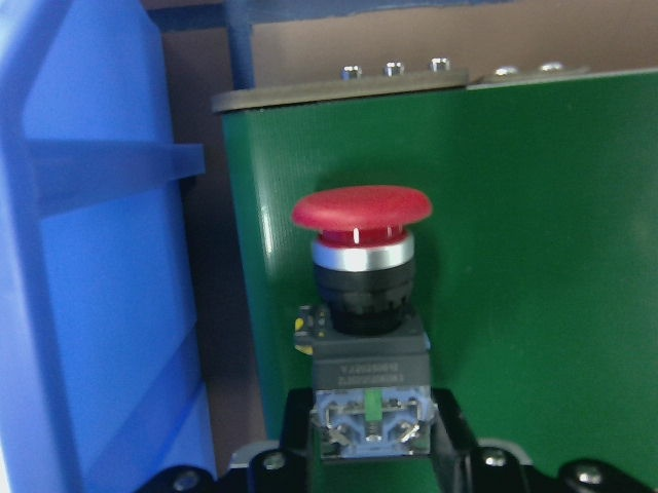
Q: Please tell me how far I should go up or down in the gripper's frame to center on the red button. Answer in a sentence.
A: Jog 69 millimeters up.
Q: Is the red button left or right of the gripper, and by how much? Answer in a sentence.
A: It comes to 4 millimeters left.
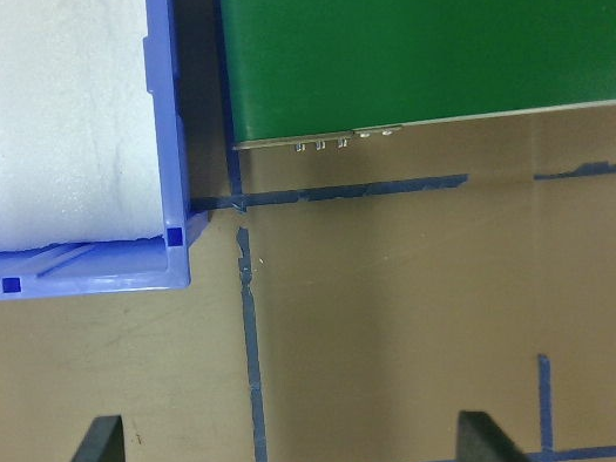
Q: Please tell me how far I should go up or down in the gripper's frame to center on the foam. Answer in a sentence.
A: Jog 181 millimeters up.
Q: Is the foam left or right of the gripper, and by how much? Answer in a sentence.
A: It comes to 158 millimeters left.
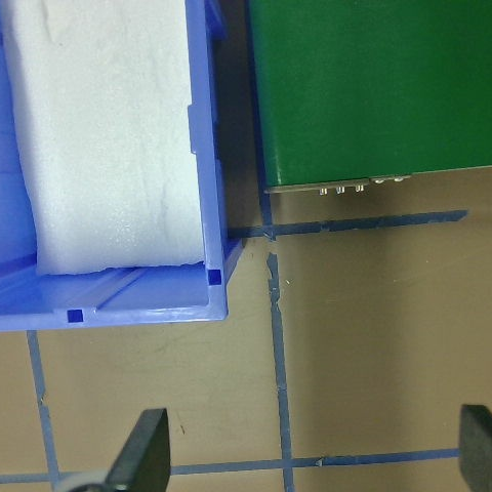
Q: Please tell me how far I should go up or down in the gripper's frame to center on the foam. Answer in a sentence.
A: Jog 179 millimeters up.
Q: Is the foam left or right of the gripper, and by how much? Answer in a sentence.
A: It comes to 159 millimeters left.
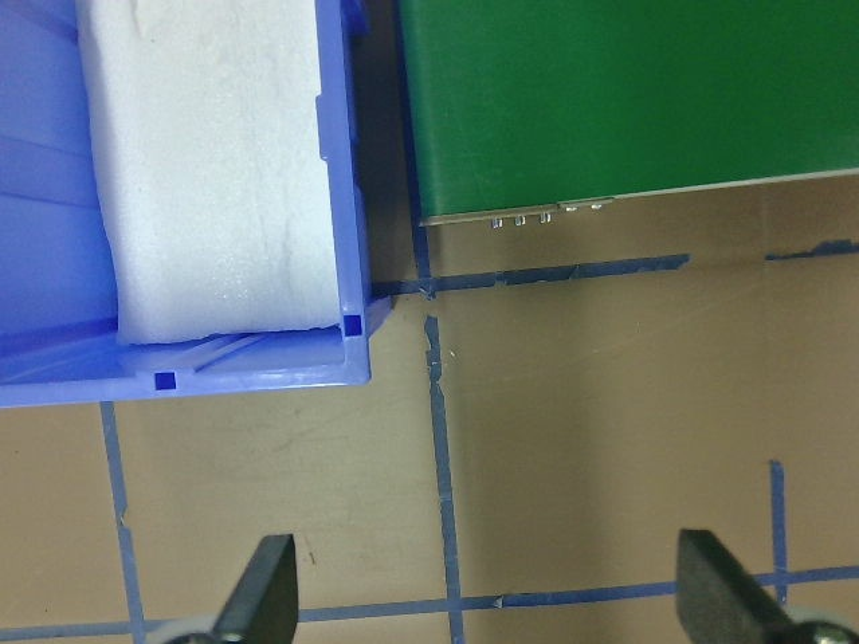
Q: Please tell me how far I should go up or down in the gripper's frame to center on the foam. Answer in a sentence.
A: Jog 180 millimeters up.
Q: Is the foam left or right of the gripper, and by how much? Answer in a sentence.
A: It comes to 160 millimeters left.
